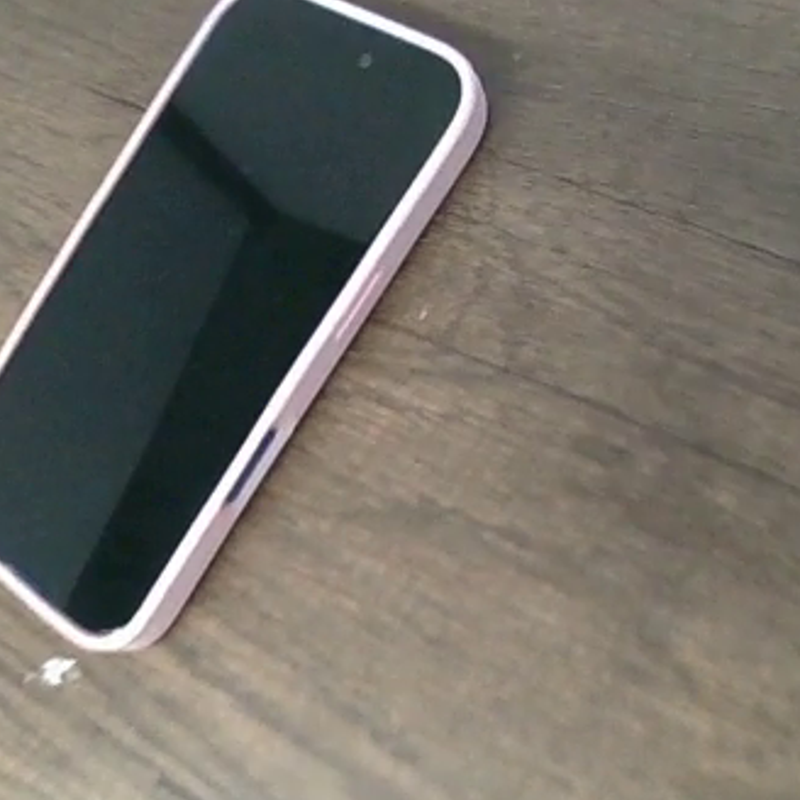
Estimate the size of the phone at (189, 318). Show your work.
Physical size ≈ 15.2 cm
Edge pixels: (15, 591), (382, 18)
Size in pixels = sqrt((382 - 15)^2 + (591 - 18)^2) = 680 px
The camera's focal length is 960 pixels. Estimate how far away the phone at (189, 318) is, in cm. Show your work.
Distance from the camera = focal length * physical size / size in pixels = 960 * 15.2 / 680 = 21.5 cm
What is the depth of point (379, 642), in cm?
19.8
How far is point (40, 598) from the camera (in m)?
0.216
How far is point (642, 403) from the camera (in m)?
0.186
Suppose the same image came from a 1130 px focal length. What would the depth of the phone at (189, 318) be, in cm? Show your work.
Distance from the camera = focal length * physical size / size in pixels = 1130 * 15.2 / 680 = 25.3 cm
